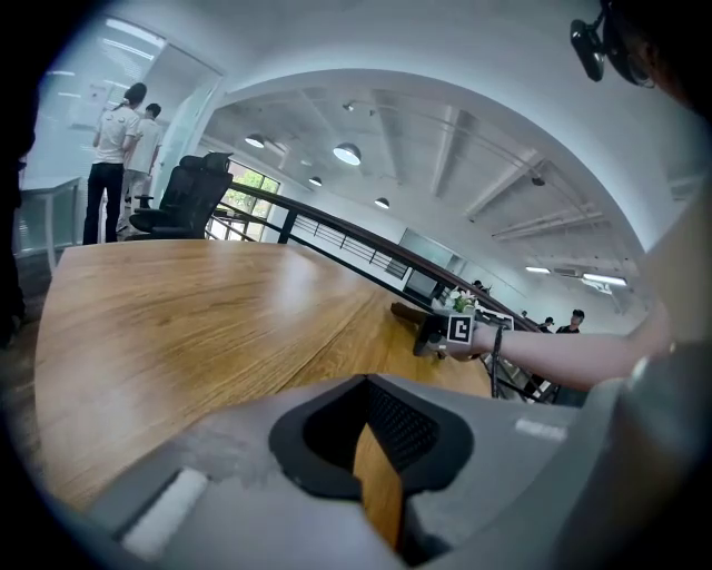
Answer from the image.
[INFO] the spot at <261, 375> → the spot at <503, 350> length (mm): 388
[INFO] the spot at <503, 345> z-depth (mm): 239
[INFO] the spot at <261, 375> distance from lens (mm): 184
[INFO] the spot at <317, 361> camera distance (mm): 254
